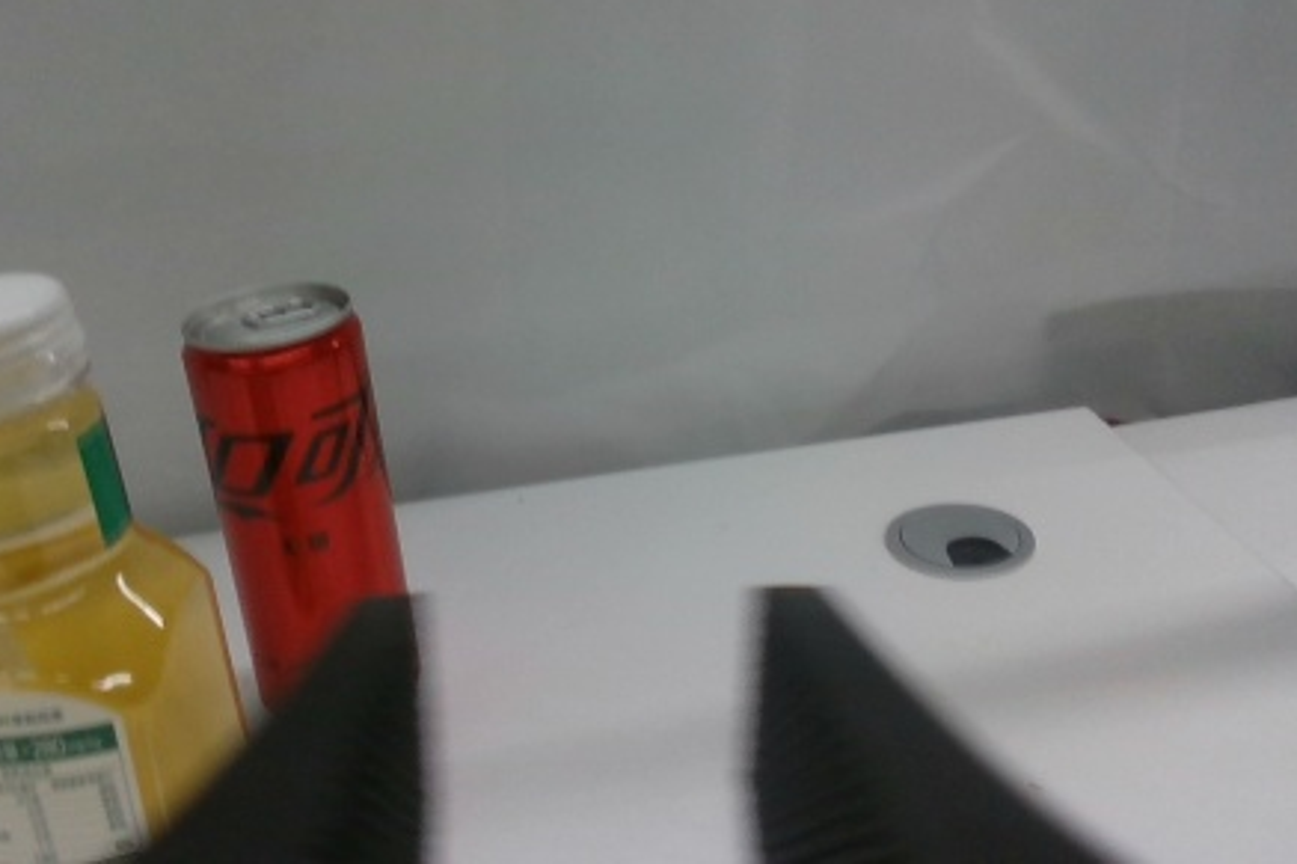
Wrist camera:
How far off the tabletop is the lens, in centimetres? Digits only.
28.2

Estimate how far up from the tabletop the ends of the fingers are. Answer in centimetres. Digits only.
21.0

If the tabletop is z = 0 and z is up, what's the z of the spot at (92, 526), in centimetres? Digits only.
15.5

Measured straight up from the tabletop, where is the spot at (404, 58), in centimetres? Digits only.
20.0

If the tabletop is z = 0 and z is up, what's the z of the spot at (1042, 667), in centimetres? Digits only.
0.0

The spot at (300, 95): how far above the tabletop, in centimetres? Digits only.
19.0

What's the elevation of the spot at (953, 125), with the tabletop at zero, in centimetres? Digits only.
13.4

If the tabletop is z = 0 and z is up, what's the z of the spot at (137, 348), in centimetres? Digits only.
8.8

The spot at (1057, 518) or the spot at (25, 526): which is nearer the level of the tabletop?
spot at (1057, 518)

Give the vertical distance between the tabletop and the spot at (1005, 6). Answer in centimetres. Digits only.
18.6

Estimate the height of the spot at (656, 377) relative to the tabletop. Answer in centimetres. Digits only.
3.3

